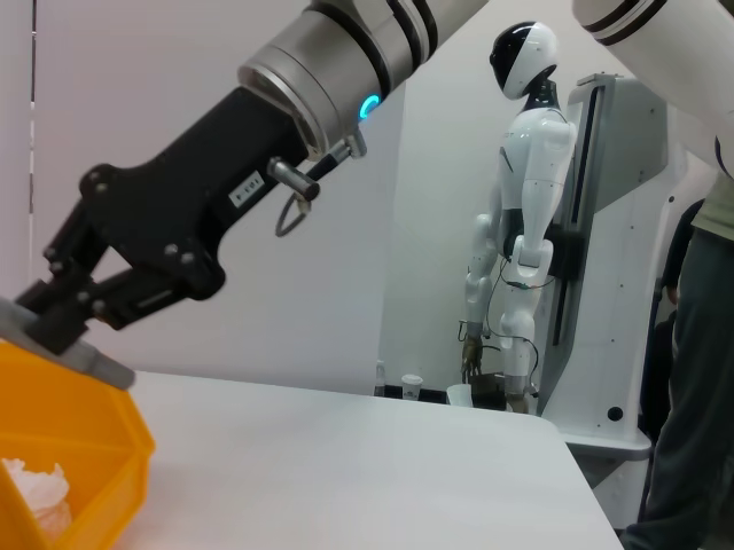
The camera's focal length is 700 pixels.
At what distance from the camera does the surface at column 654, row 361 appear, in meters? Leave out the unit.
2.140
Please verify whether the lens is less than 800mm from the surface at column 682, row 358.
No
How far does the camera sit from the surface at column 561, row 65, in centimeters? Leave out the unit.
244.4
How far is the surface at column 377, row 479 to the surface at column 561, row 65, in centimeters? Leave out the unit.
217.9
